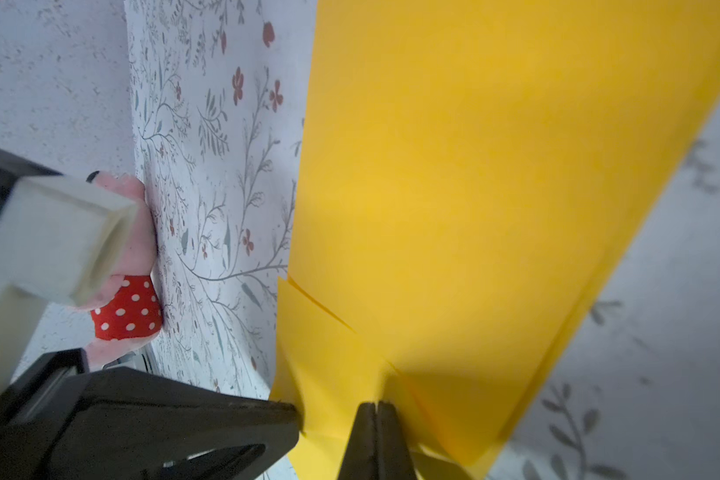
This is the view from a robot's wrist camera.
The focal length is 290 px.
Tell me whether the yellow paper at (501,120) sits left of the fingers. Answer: Nope
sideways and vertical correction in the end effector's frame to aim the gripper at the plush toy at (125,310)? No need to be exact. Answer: Left 29 centimetres and down 12 centimetres
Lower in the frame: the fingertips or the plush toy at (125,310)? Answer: The fingertips
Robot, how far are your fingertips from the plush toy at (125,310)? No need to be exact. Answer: 38 centimetres
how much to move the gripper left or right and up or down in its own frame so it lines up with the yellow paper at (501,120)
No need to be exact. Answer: Right 3 centimetres and up 8 centimetres
